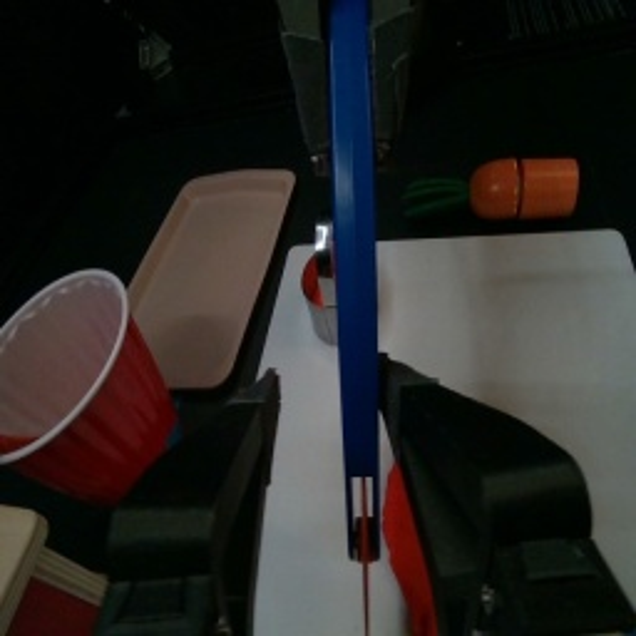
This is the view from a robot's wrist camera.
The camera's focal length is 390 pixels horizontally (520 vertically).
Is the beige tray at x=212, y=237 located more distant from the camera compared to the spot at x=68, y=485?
yes
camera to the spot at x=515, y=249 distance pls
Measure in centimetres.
The spot at x=515, y=249 sits about 30.7 cm away.
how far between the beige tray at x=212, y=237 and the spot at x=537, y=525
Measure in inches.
It's about 15.3 in.
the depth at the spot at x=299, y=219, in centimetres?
Maybe 39.5 cm.
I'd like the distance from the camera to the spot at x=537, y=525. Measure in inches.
The spot at x=537, y=525 sits about 2.8 in away.
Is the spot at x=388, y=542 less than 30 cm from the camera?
yes
